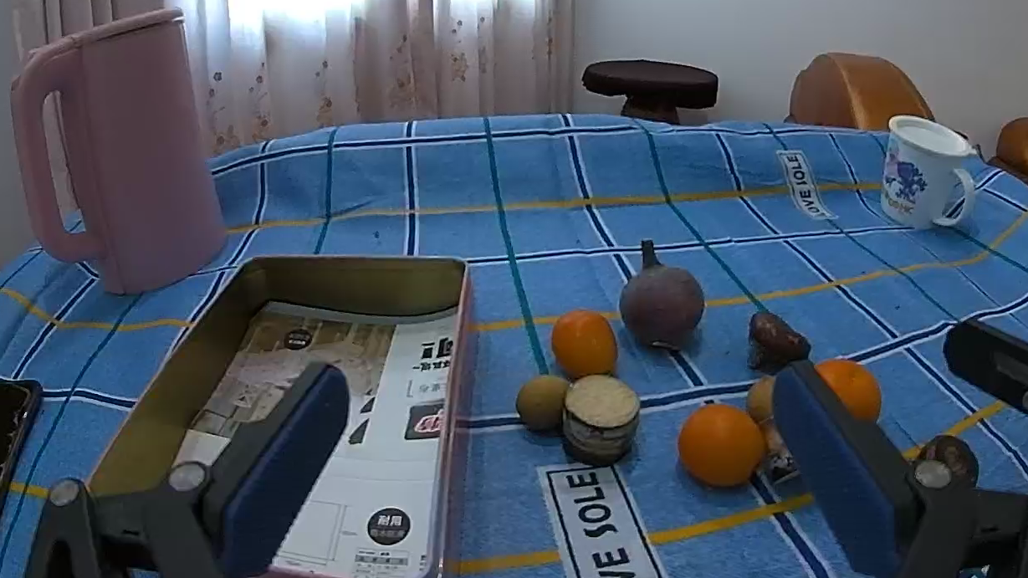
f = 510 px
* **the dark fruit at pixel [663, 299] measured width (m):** 0.047
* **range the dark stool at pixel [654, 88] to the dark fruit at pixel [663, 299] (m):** 1.926
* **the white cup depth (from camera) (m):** 0.414
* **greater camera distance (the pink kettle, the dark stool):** dark stool
